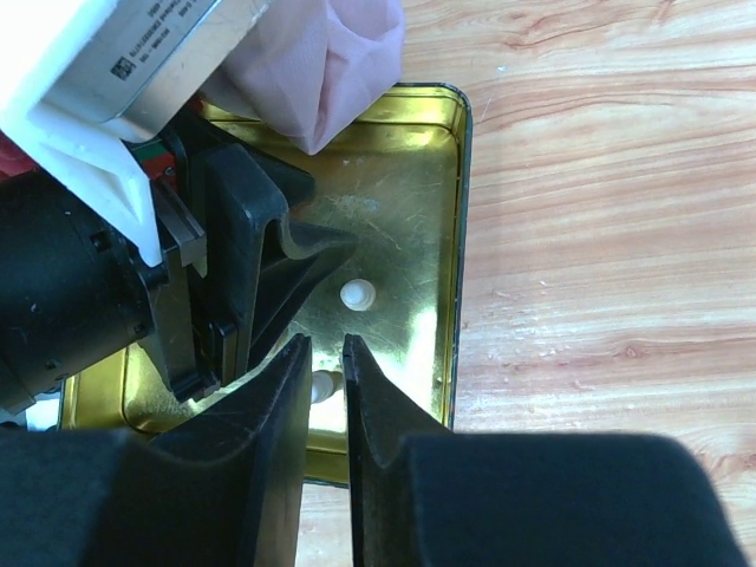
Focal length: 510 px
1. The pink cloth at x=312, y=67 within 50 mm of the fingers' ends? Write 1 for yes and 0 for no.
0
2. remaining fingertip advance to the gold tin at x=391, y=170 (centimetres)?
12.8 cm.
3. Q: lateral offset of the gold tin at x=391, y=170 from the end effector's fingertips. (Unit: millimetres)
Right: 28 mm.
